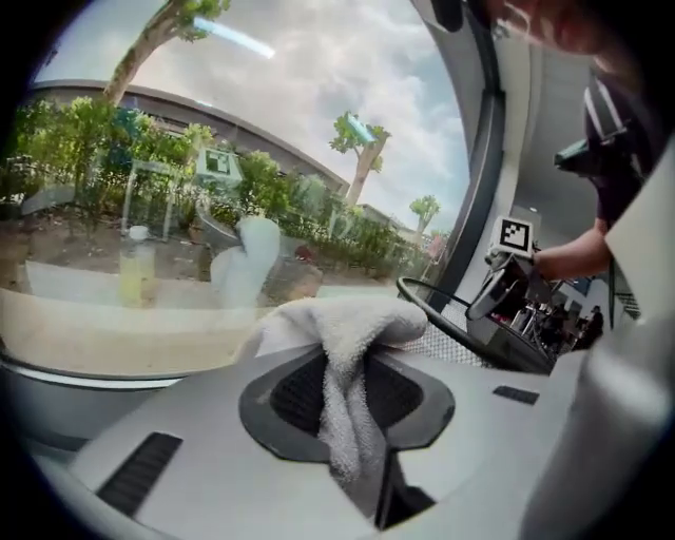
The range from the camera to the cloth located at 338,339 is 89 mm.
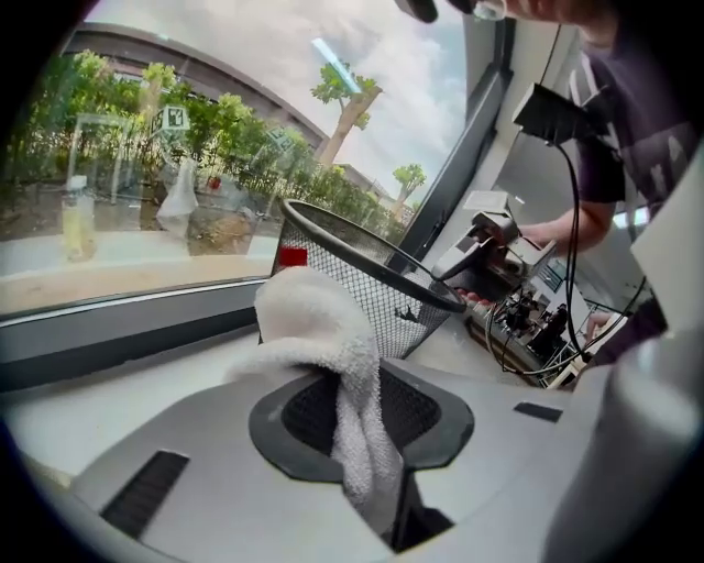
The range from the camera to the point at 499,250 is 194 mm.
